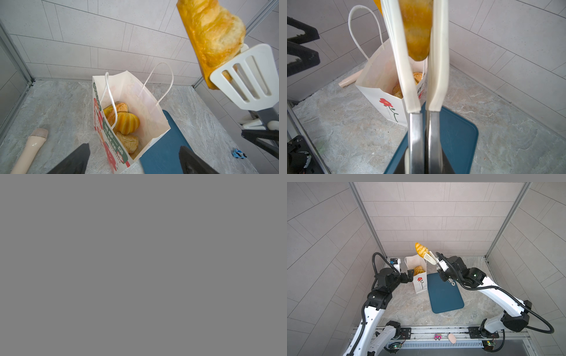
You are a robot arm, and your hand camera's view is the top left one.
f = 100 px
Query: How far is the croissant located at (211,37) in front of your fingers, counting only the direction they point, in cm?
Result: About 4.8 cm.
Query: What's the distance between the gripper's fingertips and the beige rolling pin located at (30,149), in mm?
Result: I estimate 407 mm.
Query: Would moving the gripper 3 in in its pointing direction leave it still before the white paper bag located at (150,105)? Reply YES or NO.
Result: YES
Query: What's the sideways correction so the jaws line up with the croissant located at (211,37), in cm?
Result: Probably 7.9 cm right.
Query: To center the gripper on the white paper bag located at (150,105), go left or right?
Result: From what I can see, right.
